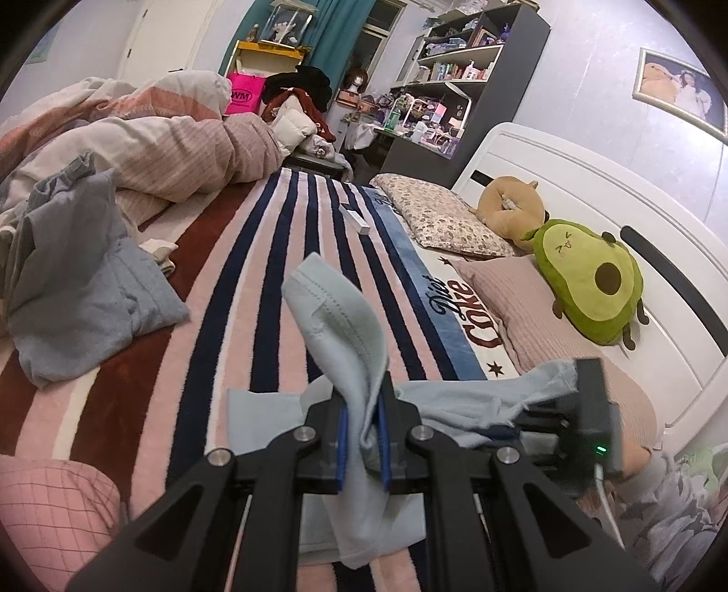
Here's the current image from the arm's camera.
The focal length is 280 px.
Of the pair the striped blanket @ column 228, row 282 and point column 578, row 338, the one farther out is point column 578, row 338.
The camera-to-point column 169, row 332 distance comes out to 273 mm.
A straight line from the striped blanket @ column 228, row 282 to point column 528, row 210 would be 962 mm long.
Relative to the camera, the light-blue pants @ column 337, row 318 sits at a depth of 111 mm.
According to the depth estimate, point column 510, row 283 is 603 mm from the camera.
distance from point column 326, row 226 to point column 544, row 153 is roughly 956 mm
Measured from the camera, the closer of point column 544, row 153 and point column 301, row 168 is point column 544, row 153.
